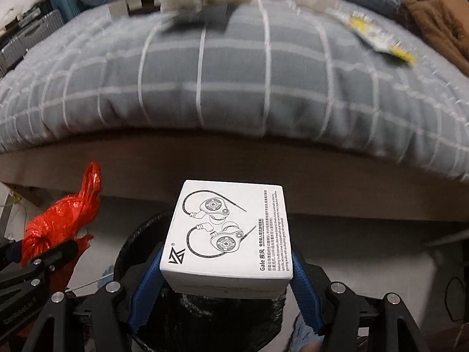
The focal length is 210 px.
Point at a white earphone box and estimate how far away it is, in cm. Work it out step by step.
Pixel: (227, 242)
Edge pixels: (167, 236), (290, 243)
Apparent size = sqrt((290 - 167)**2 + (243 - 236)**2) = 123 px
Real size ~ 6.8 cm
Distance from the camera = focal length * real size / apparent size = 210 * 6.8 / 123 = 11.6 cm
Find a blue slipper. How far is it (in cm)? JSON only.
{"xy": [303, 335], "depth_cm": 39.9}
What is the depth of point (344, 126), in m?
0.137
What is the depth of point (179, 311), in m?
0.404
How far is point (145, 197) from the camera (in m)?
0.347
